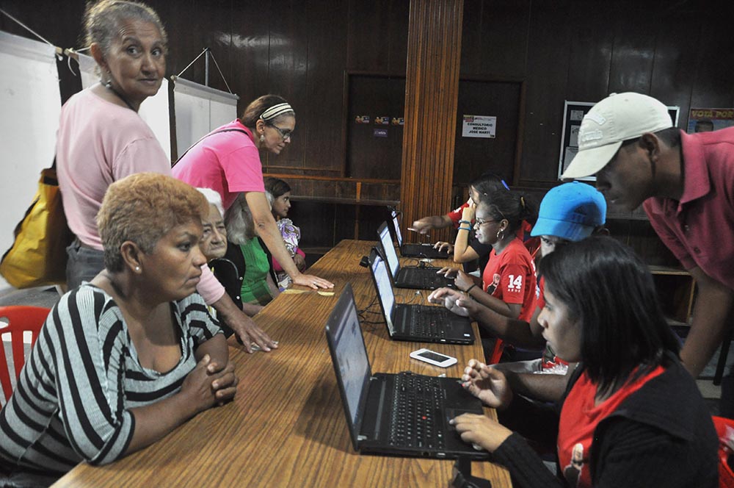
From the camera's viewpoint, the closer of the laptop computer located at (393, 398) and the person wearing blue cap located at (552, 231) is the laptop computer.
The distance from the person wearing blue cap located at (552, 231) to the blue baseball cap located at (570, 212) is 0.07 meters.
From the lens, the laptop keyboard located at (417, 412) is about 1.54 meters away.
The segment joining the laptop computer located at (393, 398) and the beige baseball cap located at (613, 130) has a length of 0.76 meters.
The camera sees pixel (593, 290) at a depth of 1.33 meters.
Seen from the camera, the beige baseball cap located at (613, 130) lies at a depth of 1.65 meters.
Between pixel (181, 402) and pixel (22, 273), the nearer to the camera turns out to be pixel (181, 402).
The distance from the camera to the blue baseball cap located at (570, 212) is 2.10 meters.
